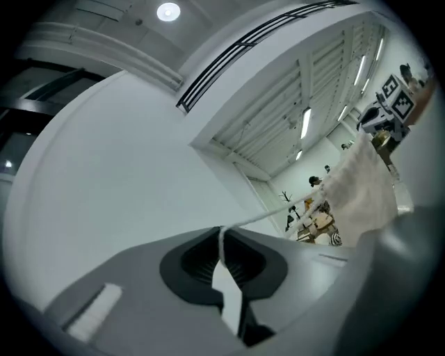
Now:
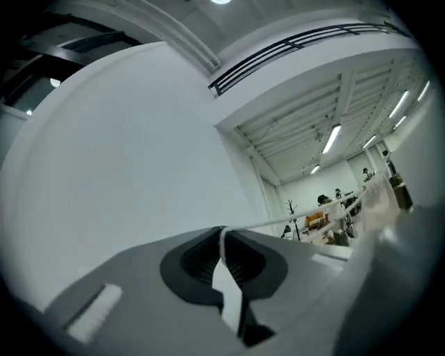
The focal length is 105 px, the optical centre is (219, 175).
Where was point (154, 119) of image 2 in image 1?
[126, 157]
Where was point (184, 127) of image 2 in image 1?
[159, 155]
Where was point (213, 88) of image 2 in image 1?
[181, 106]
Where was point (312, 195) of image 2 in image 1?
[303, 180]
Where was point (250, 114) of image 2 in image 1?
[221, 124]
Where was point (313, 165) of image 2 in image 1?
[296, 152]
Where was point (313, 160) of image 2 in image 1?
[294, 147]
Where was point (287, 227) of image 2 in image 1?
[289, 216]
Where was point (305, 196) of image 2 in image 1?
[297, 182]
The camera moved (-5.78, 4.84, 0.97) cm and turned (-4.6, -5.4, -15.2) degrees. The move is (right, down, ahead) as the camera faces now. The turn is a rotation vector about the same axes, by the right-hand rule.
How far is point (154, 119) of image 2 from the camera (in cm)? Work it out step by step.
Match in image 1: (126, 157)
Lens distortion: too large to triangulate
Depth ≈ 49.4 cm
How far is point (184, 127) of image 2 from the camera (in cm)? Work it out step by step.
Match in image 1: (159, 155)
Lens distortion: too large to triangulate
Depth ≈ 69.1 cm
